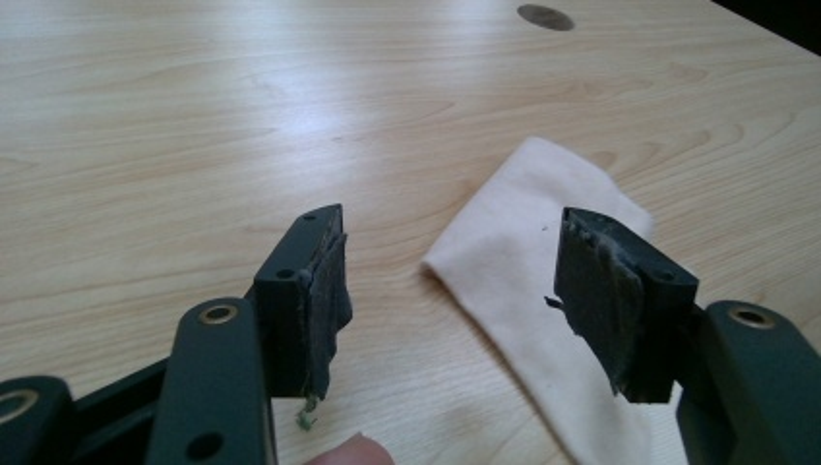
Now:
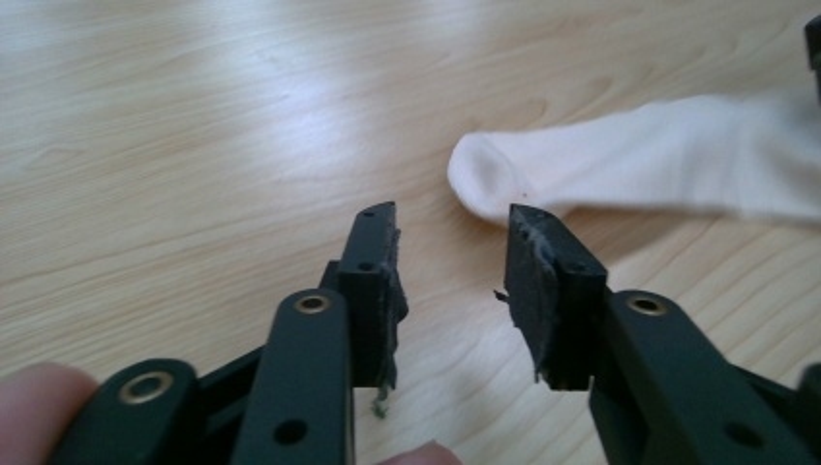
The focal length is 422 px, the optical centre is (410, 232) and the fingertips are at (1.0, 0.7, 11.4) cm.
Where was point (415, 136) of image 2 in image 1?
[403, 194]
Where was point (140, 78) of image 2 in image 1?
[119, 88]
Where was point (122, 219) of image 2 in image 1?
[62, 254]
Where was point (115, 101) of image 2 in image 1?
[85, 111]
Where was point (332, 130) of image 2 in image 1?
[315, 176]
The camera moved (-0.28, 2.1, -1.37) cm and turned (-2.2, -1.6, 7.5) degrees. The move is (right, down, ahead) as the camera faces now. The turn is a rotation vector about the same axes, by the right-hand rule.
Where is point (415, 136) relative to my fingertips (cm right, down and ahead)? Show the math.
Same point in image 1: (403, 194)
Lens distortion: small
With the camera's turn undone = (403, 194) rotated by (2.2, 1.6, -7.5) degrees = (409, 178)
Shift in y = 178 − 136 = 42 px
Pixels from centre = 178 − 232 = -54 px
Depth = (focal length × move down − pixels from centre × move ahead) ÷ shift = (422 × 2.1 − (-54) × (-1.37)) ÷ 42 = (886.2 − 73.98) ÷ 42 = 812.22 ÷ 42 = 19.3 cm
Right of the camera = (x − centre x) × depth ÷ focal length = (415 − 410) × 19.3 ÷ 422 = 0.2 cm
Down from the camera = (y − centre y) × depth ÷ focal length = (136 − 232) × 19.3 ÷ 422 = -4.4 cm
From the fingertips = (right, down, depth) − fingertips = (0.2, -4.4, 19.3) − (1.0, 0.7, 11.4) = (-0.8, -5.1, 7.9) cm
Between the fingers? no
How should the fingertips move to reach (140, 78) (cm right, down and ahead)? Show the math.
Same point in image 1: (119, 88)
Lens distortion: small
With the camera's turn undone = (119, 88) rotated by (2.2, 1.6, -7.5) degrees = (116, 111)
Shift in y = 111 − 78 = 33 px
Pixels from centre = 111 − 232 = -121 px
Depth = (focal length × move down − pixels from centre × move ahead) ÷ shift = (422 × 2.1 − (-121) × (-1.37)) ÷ 33 = (886.2 − 165.77) ÷ 33 = 720.43 ÷ 33 = 21.8 cm
Right of the camera ≈ -14.1 cm
Down from the camera ≈ -8.1 cm
From the fingertips = (right, down, depth) − fingertips = (-14.1, -8.1, 21.8) − (1.0, 0.7, 11.4) = (-15.1, -8.8, 10.4) cm
Between the fingers? no
